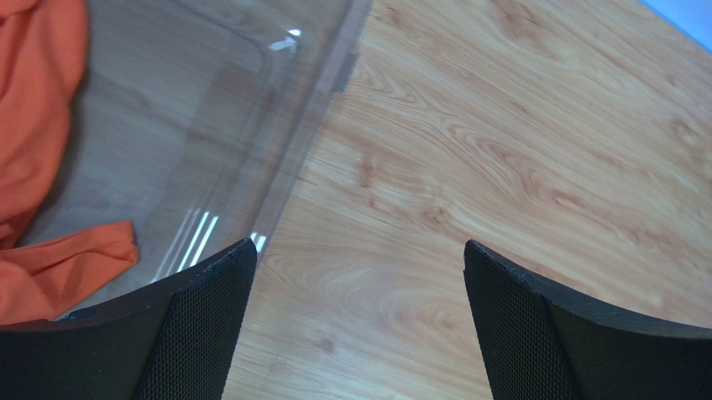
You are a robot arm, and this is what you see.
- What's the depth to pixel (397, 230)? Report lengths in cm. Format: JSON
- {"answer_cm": 36.9}
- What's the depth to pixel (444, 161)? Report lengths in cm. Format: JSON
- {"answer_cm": 39.6}
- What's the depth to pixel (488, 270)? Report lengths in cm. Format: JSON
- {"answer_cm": 12.1}
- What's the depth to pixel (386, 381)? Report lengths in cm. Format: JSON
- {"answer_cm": 34.6}
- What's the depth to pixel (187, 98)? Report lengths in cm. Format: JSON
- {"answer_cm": 32.2}
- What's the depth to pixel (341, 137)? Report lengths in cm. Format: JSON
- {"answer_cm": 36.3}
